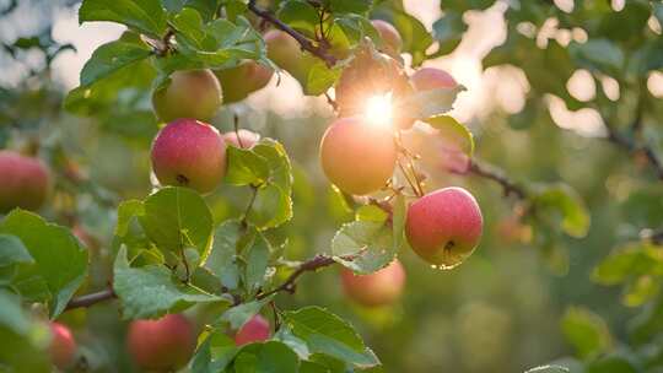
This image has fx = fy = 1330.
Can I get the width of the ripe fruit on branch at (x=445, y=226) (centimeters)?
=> 6.0 centimeters
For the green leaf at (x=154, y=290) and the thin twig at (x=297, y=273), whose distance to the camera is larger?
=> the thin twig
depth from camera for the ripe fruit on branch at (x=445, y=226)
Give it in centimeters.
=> 99.0 centimeters
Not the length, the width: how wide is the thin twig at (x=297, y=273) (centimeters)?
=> 0.6 centimeters
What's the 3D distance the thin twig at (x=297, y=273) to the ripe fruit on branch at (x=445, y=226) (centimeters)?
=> 15.0 centimeters
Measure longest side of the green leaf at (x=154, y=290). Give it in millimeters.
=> 81 millimeters
